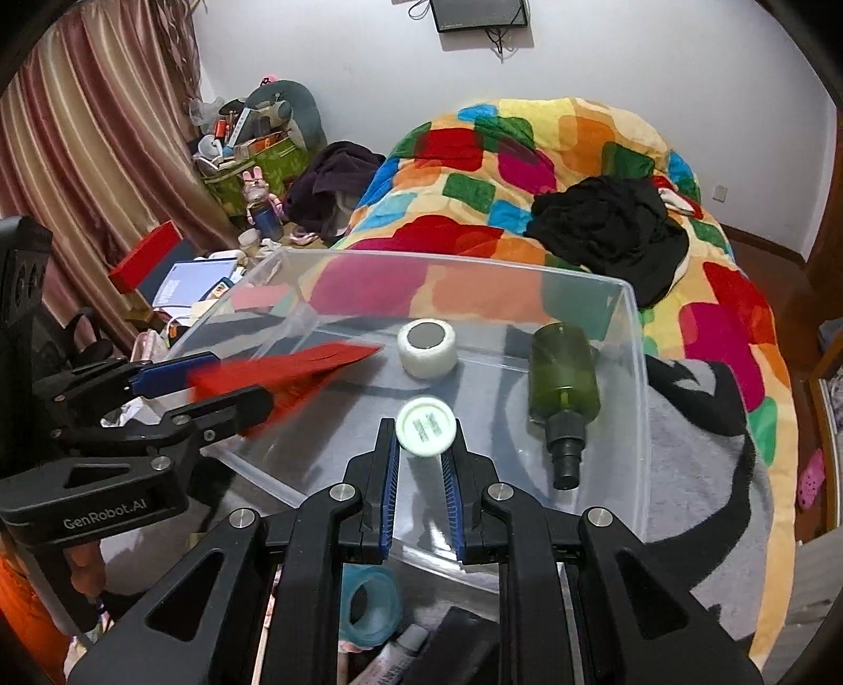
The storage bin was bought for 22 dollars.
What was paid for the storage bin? The storage bin cost 22 dollars.
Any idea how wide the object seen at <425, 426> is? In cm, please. About 2.0 cm
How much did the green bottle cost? The photo can't show that.
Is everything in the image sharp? No, the red item on the left looks blurred, as if it is moving.
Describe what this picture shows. Black grippers work over a clear plastic bin holding a few items, with a bed under a colourful cover and a cluttered corner behind it.
